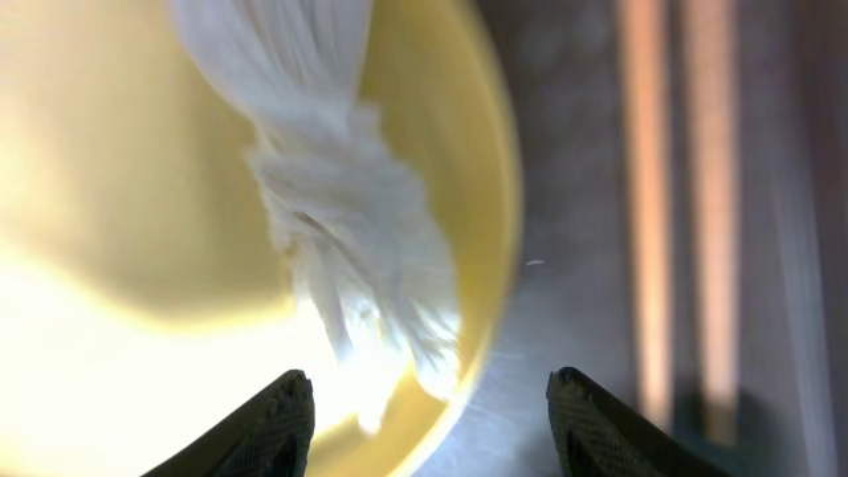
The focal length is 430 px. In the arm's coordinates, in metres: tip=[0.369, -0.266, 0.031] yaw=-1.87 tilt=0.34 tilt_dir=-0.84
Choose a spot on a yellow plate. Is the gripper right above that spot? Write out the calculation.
Yellow plate: at (146, 304)
Spot straight below the gripper: (411, 358)
Gap right in the picture ≈ -0.068 m
Gap up in the picture ≈ 0.014 m
Picture right, in the arm's axes = (cos(yaw), sin(yaw)) = (cos(-1.87), sin(-1.87)) = (-0.295, -0.956)
Picture up, in the arm's axes = (-sin(yaw), cos(yaw)) = (0.956, -0.295)
Move = gap right × picture right + gap up × picture up = -0.068 × (-0.295, -0.956) + 0.014 × (0.956, -0.295) = (0.033, 0.061) m
Goal = tip + move = (0.369, -0.266) + (0.033, 0.061) = (0.402, -0.205) m
Length of the move = √(0.033² + 0.061²) = 0.069 m
Lined up (within 0.02 m)? 0.069 ≥ 0.02, so no
